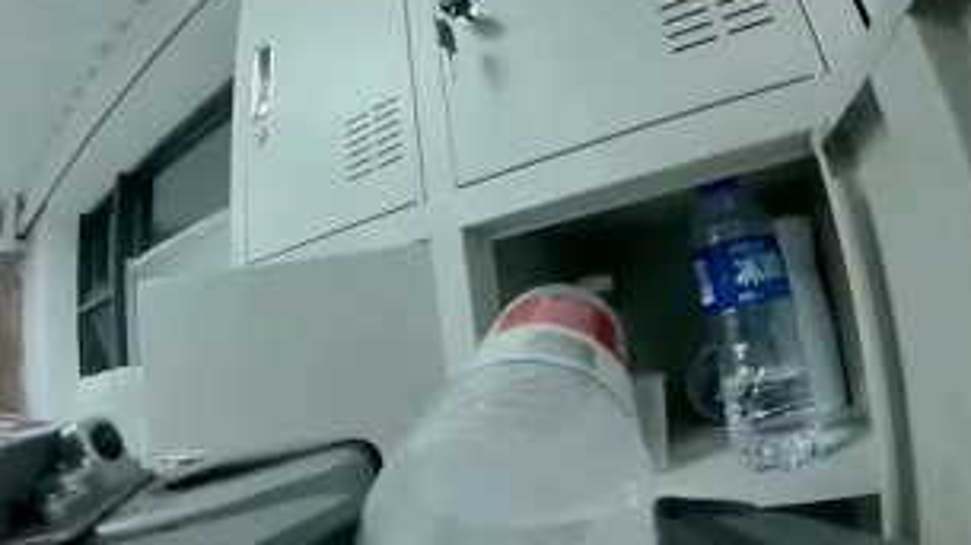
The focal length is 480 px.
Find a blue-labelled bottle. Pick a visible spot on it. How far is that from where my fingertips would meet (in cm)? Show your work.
Where the fingertips would meet: pixel (481, 485), depth ~ 10.7 cm
Blue-labelled bottle: pixel (762, 323), depth ~ 31.7 cm
Forward = object depth - fingertip depth = 31.7 - 10.7 = 21.0 cm
Right of the fingertips ~ 18.5 cm
Down from the fingertips ~ -0.8 cm
Straight-line distance = sqrt(forward**2 + right**2 + down**2) = sqrt(21.0**2 + 18.5**2 + (-0.8)**2) = 28.0 cm
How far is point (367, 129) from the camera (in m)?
0.415
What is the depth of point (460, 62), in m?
0.369
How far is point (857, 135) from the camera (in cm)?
20.9
